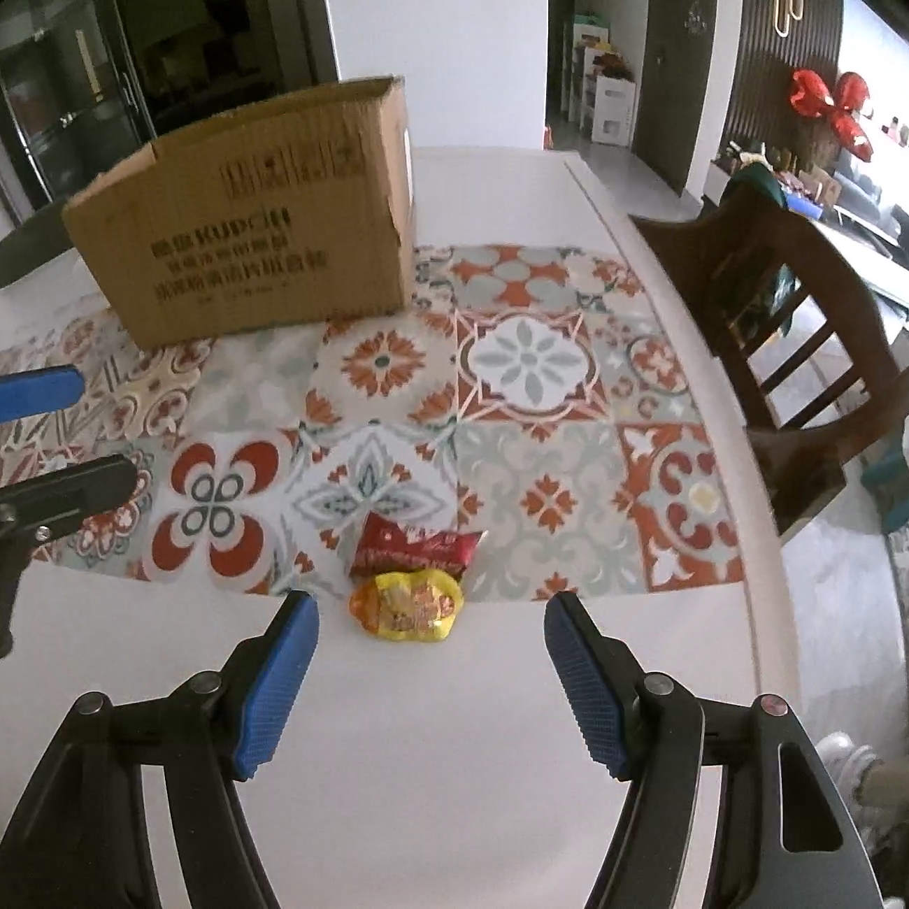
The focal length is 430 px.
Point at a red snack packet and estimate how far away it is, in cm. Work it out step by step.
Pixel: (415, 549)
Edge pixels: (357, 544), (469, 563)
Apparent span = sqrt((469 - 357)**2 + (563 - 544)**2) = 114 px
Real span ~ 5.0 cm
Distance = focal length * real span / apparent span = 430 * 5.0 / 114 = 18.9 cm
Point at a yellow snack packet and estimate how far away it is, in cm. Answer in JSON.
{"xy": [408, 603], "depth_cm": 17.0}
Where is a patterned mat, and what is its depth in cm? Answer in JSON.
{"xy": [531, 364], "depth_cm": 25.2}
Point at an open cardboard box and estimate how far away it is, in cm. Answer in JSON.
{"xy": [258, 224], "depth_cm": 20.7}
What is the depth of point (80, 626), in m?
0.186
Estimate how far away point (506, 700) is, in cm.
16.5
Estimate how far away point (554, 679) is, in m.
0.167
